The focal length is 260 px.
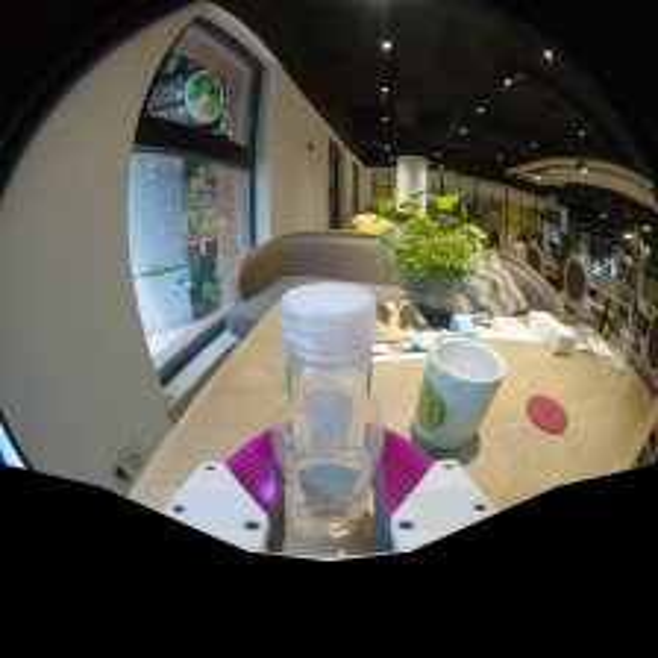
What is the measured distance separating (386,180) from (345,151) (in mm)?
1711

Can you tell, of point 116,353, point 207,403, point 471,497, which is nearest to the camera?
point 471,497

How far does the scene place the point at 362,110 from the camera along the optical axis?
126.15 inches

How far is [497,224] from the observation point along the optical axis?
494.6 cm

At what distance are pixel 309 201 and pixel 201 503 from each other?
2.887 meters

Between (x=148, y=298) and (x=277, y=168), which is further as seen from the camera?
(x=277, y=168)

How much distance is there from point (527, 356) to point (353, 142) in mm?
5324

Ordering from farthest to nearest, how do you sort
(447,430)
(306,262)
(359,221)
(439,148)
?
(439,148) > (359,221) > (306,262) > (447,430)

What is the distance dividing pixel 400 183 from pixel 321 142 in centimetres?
243.2

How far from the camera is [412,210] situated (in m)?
0.547

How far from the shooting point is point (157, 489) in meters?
0.170

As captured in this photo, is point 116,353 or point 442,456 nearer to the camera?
point 442,456

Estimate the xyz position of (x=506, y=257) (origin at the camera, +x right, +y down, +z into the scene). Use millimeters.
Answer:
(1176, -472, 1354)

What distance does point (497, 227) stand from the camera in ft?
16.312

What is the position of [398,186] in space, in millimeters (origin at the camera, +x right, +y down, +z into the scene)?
(1399, -2891, 4545)

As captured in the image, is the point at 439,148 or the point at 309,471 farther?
the point at 439,148

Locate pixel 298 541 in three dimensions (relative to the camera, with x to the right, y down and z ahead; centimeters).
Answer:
(-2.5, 17.0, 14.8)

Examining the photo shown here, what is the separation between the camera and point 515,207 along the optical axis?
461.4 centimetres

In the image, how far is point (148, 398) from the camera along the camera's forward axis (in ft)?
2.190

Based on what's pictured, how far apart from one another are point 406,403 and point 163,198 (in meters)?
1.142

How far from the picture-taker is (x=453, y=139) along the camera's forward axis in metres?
3.585

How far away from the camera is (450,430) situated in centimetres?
22.4

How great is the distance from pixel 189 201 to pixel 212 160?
31.0cm
